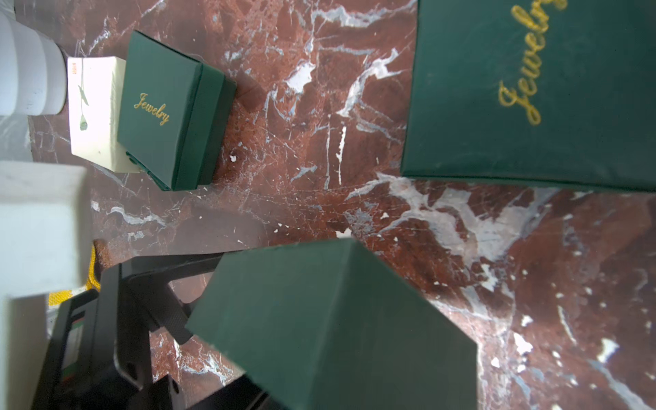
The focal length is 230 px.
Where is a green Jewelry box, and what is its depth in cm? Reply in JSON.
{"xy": [178, 94], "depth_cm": 15.4}
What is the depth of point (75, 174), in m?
0.082
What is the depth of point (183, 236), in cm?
22.4
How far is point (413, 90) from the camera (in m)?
0.104
